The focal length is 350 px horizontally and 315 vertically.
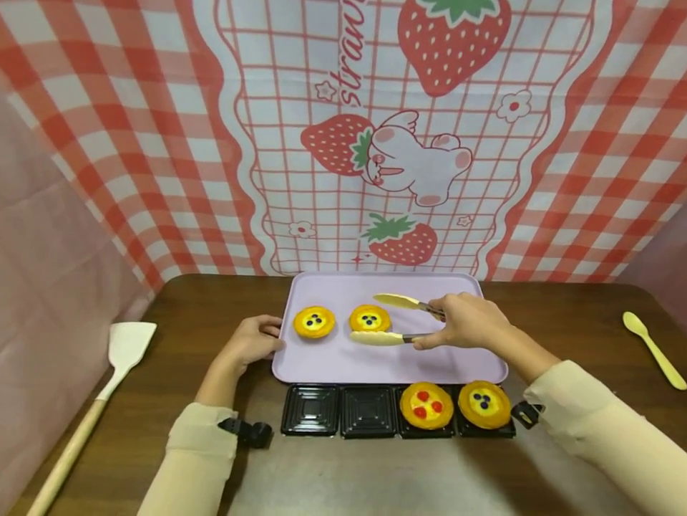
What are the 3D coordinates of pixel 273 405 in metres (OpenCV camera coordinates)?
(-0.101, 0.239, 0.514)

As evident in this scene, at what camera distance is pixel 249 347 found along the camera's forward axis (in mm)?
513

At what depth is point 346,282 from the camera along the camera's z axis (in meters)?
0.737

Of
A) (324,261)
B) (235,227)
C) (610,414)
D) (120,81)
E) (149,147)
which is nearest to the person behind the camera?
(610,414)

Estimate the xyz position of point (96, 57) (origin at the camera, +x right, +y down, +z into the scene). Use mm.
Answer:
(-296, -267, 435)

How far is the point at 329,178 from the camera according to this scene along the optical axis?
1.787ft

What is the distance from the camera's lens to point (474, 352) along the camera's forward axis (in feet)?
1.881

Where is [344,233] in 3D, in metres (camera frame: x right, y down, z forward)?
(0.003, -0.049, 0.638)

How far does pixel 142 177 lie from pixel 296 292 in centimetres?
33.7

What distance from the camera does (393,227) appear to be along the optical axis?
2.021ft

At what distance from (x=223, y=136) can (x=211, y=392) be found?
382mm

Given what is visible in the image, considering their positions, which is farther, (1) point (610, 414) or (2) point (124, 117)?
(2) point (124, 117)

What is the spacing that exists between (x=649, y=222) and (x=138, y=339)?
0.895 metres

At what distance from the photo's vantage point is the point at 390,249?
66.2 centimetres

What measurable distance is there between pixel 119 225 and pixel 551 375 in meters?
0.643

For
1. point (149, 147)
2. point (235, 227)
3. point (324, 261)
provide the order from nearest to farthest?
point (149, 147) < point (235, 227) < point (324, 261)

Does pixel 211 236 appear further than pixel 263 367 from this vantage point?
Yes

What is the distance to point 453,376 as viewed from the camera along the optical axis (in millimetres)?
540

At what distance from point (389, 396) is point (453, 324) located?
0.559 feet

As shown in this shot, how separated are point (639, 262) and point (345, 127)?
633 millimetres

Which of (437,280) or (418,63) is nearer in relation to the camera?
(418,63)

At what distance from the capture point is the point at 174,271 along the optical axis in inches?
28.67

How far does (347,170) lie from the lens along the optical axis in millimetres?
528
